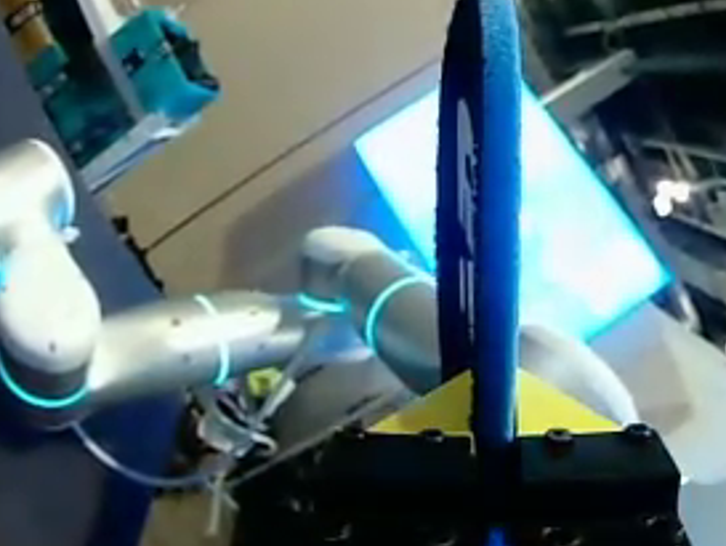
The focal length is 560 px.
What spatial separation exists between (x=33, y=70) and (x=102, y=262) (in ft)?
3.516

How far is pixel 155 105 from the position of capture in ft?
5.182

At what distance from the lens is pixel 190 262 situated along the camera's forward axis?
2333mm

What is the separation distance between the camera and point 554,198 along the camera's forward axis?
1728mm

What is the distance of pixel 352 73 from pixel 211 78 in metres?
0.621

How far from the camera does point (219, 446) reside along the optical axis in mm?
1631

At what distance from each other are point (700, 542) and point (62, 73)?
1.966 metres

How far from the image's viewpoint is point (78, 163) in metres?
1.672

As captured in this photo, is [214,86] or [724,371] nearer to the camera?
[214,86]

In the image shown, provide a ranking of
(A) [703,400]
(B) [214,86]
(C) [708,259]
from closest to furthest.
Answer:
(B) [214,86] → (A) [703,400] → (C) [708,259]

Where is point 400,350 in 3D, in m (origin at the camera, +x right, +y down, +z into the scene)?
(0.031, 0.068, 0.494)

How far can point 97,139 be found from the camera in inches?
65.34

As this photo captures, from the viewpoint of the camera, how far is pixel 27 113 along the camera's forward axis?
2.783ft

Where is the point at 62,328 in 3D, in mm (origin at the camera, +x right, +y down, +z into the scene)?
(-248, 56, 415)

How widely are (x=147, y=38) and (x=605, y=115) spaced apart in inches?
264.59

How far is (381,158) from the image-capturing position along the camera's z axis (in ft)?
6.450

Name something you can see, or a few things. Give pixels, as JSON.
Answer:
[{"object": "insole", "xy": [482, 201]}]

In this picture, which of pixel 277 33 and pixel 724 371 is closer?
pixel 277 33
